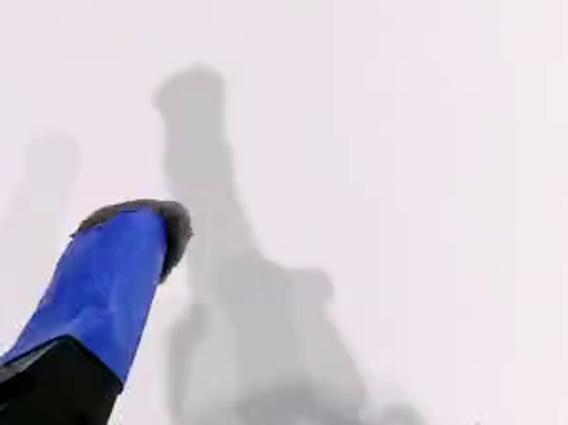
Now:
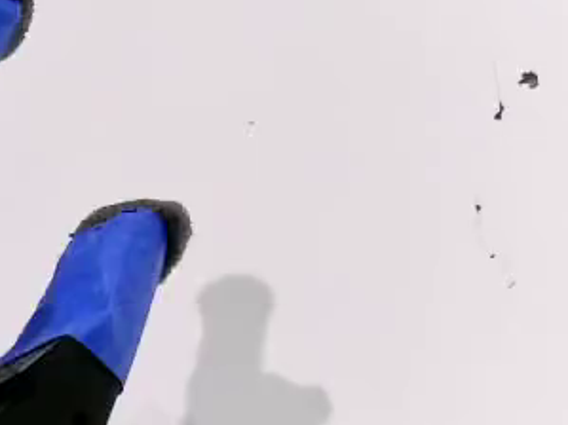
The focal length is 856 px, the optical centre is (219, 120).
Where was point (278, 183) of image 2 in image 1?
[349, 5]
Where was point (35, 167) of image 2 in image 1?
[88, 13]
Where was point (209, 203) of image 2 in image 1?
[280, 33]
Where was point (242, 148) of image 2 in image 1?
out of view
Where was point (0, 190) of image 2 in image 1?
[56, 39]
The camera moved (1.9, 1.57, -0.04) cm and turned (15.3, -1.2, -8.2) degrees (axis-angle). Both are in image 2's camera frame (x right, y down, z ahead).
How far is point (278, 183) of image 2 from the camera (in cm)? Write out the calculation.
Match in image 1: (349, 5)
Lens distortion: small
Without the rotation = (349, 5) rotated by (-15.3, 1.2, 8.2) degrees = (367, 255)
Disparity in x = 367 - 278 = 89 px
Pixels from centre = 367 - 219 = 148 px
Depth = (focal length · move right - pixels from centre · move ahead) / disparity = (856 · 1.9 - 148 · (-0.04)) / 89 = (1626.4 - (-5.92)) / 89 = 1632.32 / 89 = 18.3 cm
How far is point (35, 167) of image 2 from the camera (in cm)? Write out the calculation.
Match in image 1: (88, 13)
Lens distortion: small
Without the rotation = (88, 13) rotated by (-15.3, 1.2, 8.2) degrees = (107, 226)
Disparity in x = 107 - 35 = 72 px
Pixels from centre = 107 - 219 = -112 px
Depth = (focal length · move right - pixels from centre · move ahead) / disparity = (856 · 1.9 - (-112) · (-0.04)) / 72 = (1626.4 - 4.48) / 72 = 1621.92 / 72 = 22.5 cm
